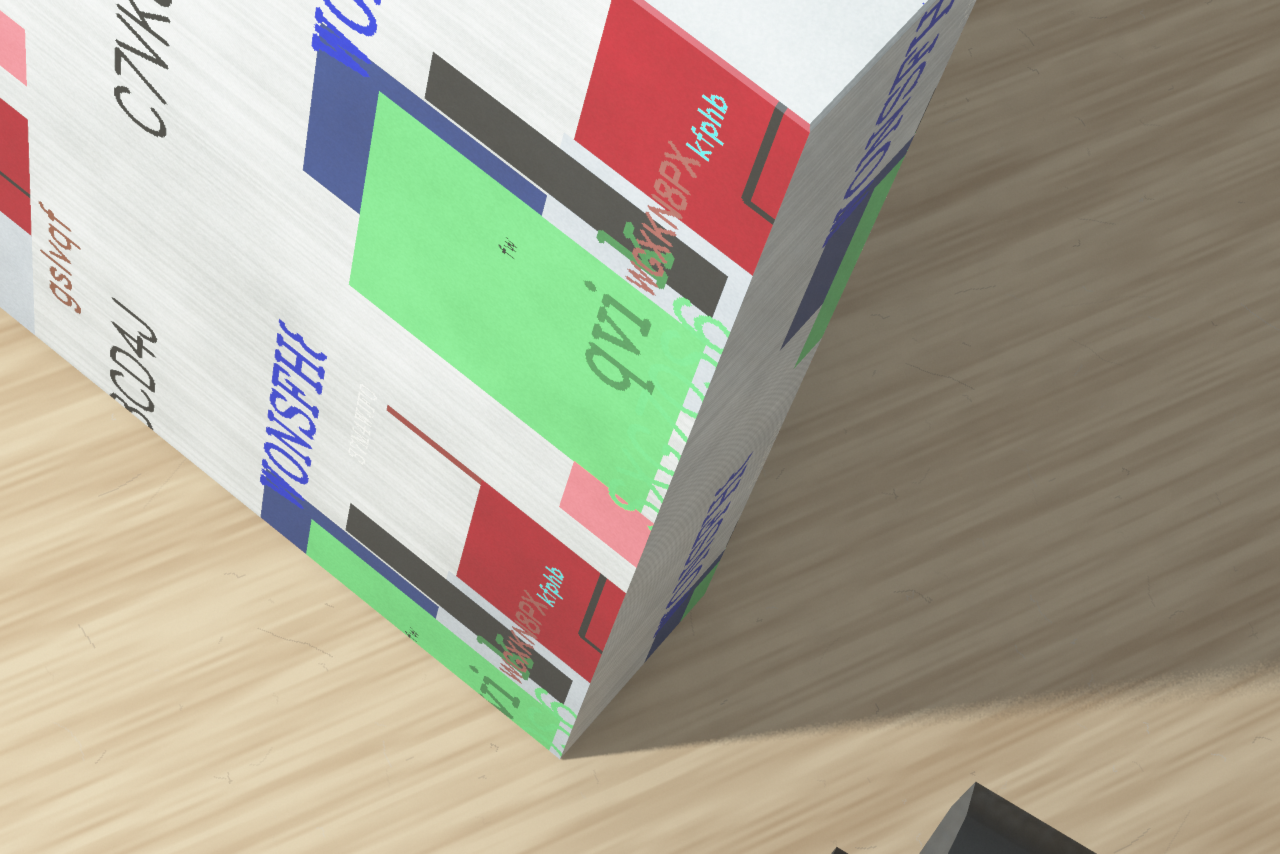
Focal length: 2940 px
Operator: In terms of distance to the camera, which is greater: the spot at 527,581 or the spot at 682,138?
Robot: Checking the spot at 527,581 against the spot at 682,138, the farther from the camera turns out to be the spot at 527,581.
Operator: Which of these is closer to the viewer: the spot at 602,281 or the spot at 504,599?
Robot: Of the two, the spot at 602,281 and the spot at 504,599, the one nearest the camera is the spot at 602,281.
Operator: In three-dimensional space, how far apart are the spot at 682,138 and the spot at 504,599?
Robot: The 3D distance between the spot at 682,138 and the spot at 504,599 comes to 196 mm.
